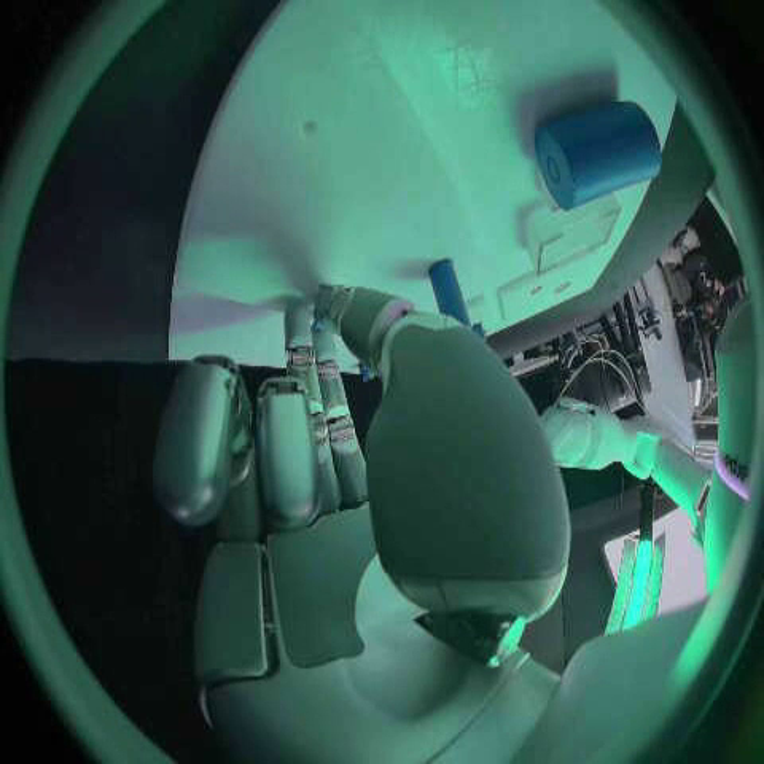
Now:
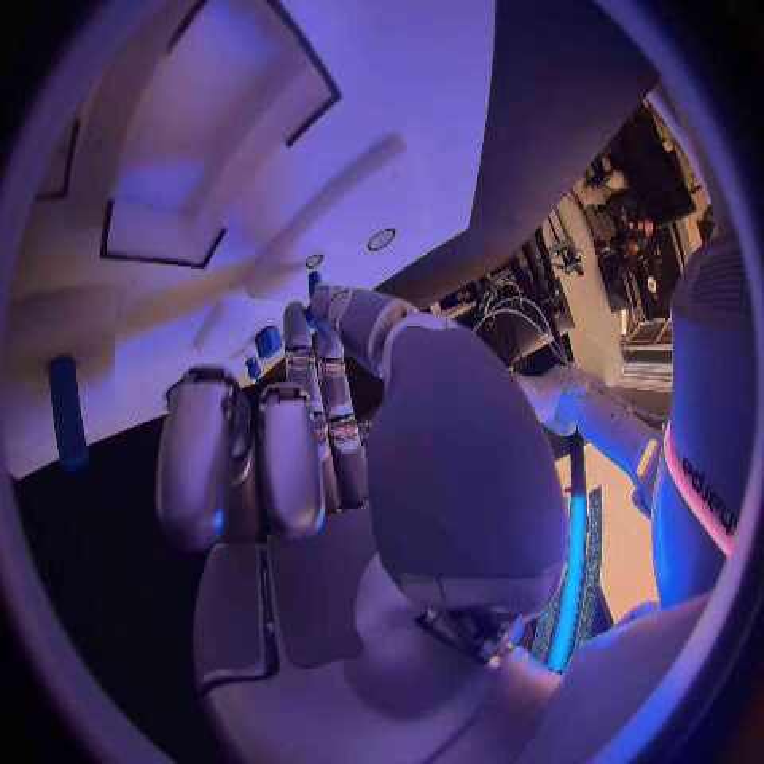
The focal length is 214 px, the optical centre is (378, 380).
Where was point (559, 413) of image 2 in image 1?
[638, 456]
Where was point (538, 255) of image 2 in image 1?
[626, 313]
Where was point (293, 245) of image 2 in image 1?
[536, 278]
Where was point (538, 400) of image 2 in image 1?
[622, 438]
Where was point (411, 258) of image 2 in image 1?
[555, 303]
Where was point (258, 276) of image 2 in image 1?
[511, 287]
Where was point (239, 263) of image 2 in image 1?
[514, 275]
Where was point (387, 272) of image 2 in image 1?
[540, 309]
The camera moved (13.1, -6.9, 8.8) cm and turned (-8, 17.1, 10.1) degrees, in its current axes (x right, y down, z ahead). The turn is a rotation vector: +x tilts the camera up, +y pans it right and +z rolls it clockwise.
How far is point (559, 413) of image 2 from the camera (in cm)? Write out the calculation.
In image 1: (638, 456)
Lens distortion: too large to triangulate
Depth by eye ≈ 36.8 cm
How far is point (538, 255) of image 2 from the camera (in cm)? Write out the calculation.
In image 1: (626, 313)
Lens distortion: too large to triangulate
Depth by eye ≈ 45.0 cm
